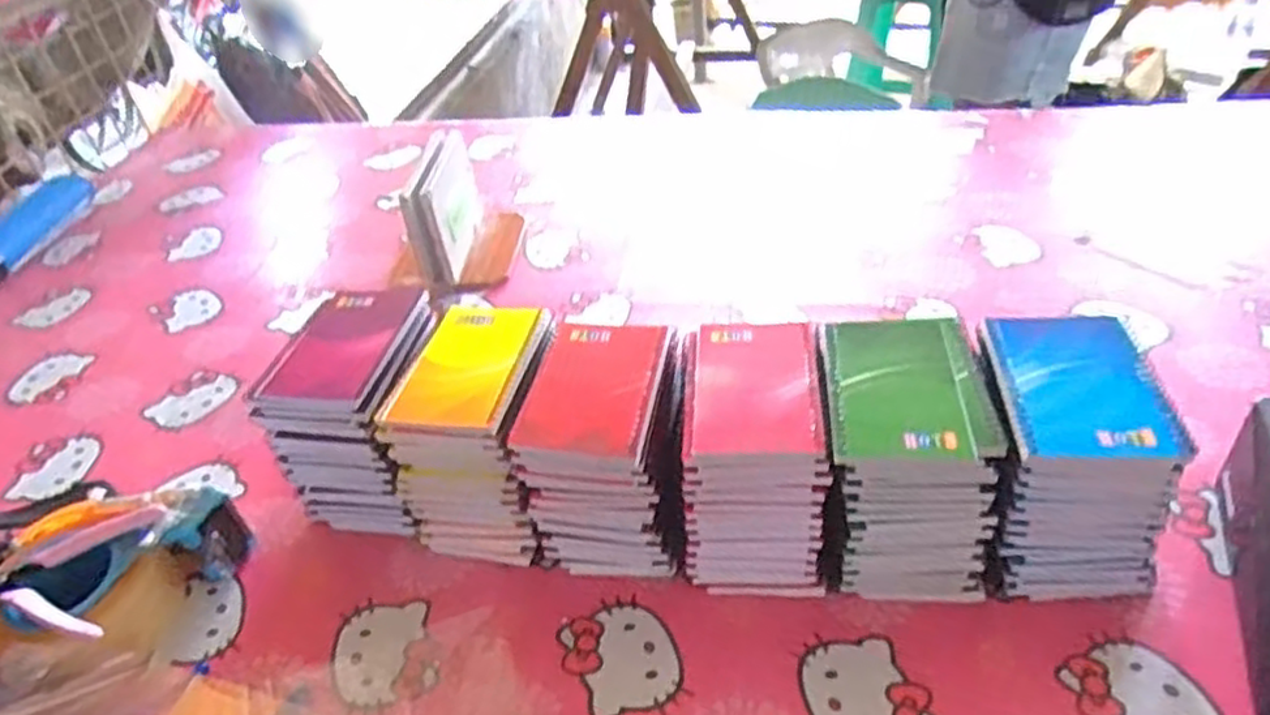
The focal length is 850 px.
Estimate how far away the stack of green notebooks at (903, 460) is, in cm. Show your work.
Endpoints: (908, 318), (930, 601)
Real size ≈ 19.6 cm
Apparent size = √((930 − 908)² + (601 − 318)²) = 284 px
Distance from the camera = focal length × real size / apparent size = 850 × 19.6 / 284 = 58.7 cm
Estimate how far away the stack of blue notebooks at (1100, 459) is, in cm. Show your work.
Endpoints: (1087, 316), (1087, 597)
Real size ≈ 18.9 cm
Apparent size = 597 − 316 = 281 px
Distance from the camera = focal length × real size / apparent size = 850 × 18.9 / 281 = 57.2 cm
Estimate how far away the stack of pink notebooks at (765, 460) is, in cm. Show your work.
Endpoints: (760, 323), (760, 594)
Real size ≈ 19.3 cm
Apparent size = 594 − 323 = 271 px
Distance from the camera = focal length × real size / apparent size = 850 × 19.3 / 271 = 60.5 cm
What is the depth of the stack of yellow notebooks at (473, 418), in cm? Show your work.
Endpoints: (469, 306), (452, 555)
Real size ≈ 19.2 cm
Apparent size = √((469 − 452)² + (555 − 306)²) = 250 px
Distance from the camera = focal length × real size / apparent size = 850 × 19.2 / 250 = 65.3 cm
